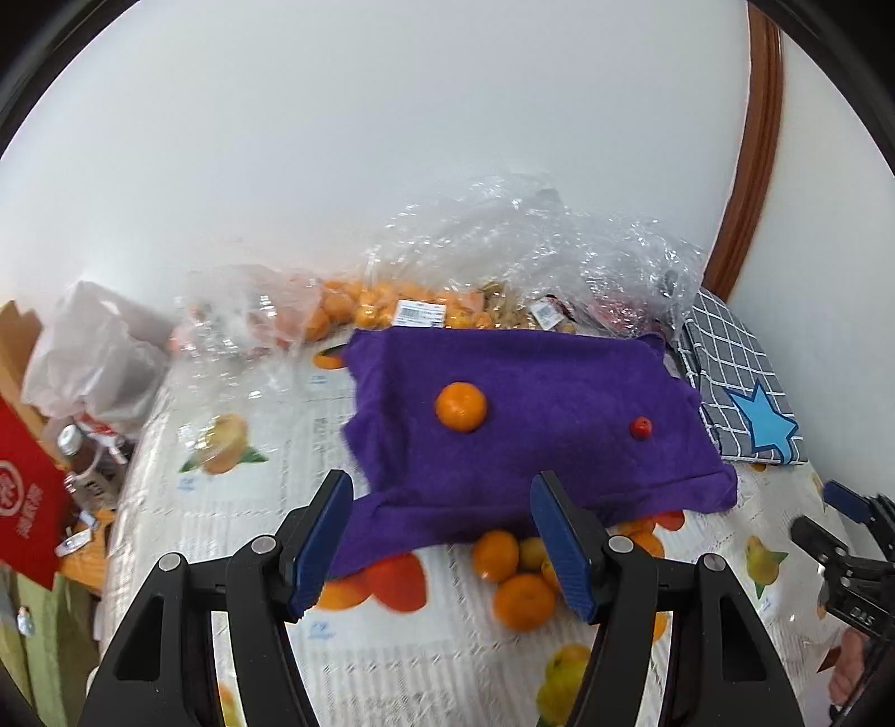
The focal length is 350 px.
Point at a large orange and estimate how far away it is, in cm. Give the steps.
Location: (461, 407)
Edge pixels: (441, 391), (481, 423)
Size in pixels = sqrt((481 - 441)**2 + (423 - 391)**2) = 51 px
Real size ~ 4.3 cm
Distance = focal length * real size / size in pixels = 350 * 4.3 / 51 = 29.5 cm
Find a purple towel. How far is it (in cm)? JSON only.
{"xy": [564, 397], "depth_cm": 34.7}
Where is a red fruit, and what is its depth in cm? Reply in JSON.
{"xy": [396, 581], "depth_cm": 20.7}
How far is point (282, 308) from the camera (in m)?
0.33
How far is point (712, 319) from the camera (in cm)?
41.4
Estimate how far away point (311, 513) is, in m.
0.09
